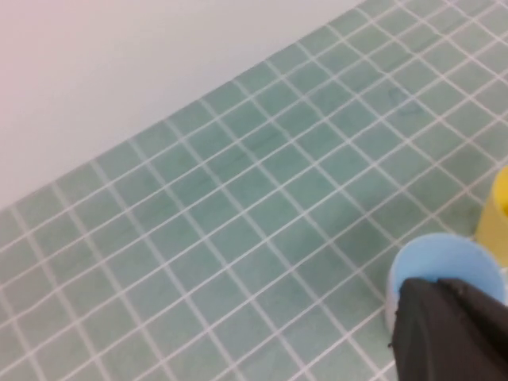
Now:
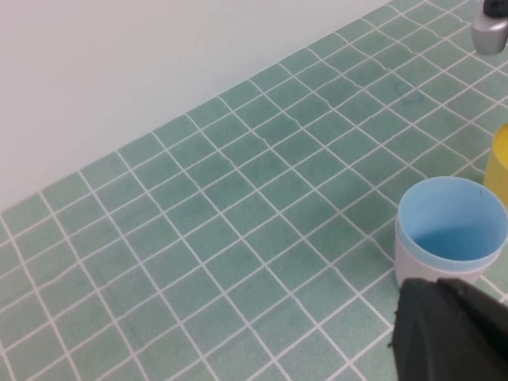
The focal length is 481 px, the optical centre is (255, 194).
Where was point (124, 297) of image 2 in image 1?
[104, 330]
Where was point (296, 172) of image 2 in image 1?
[284, 193]
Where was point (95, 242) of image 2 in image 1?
[74, 266]
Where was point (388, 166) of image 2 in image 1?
[381, 189]
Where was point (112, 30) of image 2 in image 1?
[82, 41]
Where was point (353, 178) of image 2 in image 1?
[344, 203]
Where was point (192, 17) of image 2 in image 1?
[171, 21]
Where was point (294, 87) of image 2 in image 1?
[282, 91]
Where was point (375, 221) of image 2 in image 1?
[365, 254]
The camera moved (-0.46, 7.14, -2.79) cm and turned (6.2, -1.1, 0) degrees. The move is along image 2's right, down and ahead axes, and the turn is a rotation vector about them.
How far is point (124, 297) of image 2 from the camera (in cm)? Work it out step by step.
Match in image 1: (104, 330)
Lens distortion: small
Without the rotation = (104, 330) rotated by (-6.2, 1.1, 0) degrees = (109, 387)
Shift in y = 387 - 297 = 90 px
Pixels from centre = 387 - 194 = 193 px
Depth = (focal length × move down - pixels from centre × move ahead) / shift = (481 × 7.14 - 193 × (-2.79)) / 90 = (3434.34 - (-538.47)) / 90 = 3972.81 / 90 = 44.1 cm
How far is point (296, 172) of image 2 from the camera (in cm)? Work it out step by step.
Match in image 1: (284, 193)
Lens distortion: small
Without the rotation = (284, 193) rotated by (-6.2, 1.1, 0) degrees = (293, 245)
Shift in y = 245 - 172 = 73 px
Pixels from centre = 245 - 194 = 51 px
Depth = (focal length × move down - pixels from centre × move ahead) / shift = (481 × 7.14 - 51 × (-2.79)) / 73 = (3434.34 - (-142.29)) / 73 = 3576.63 / 73 = 49.0 cm
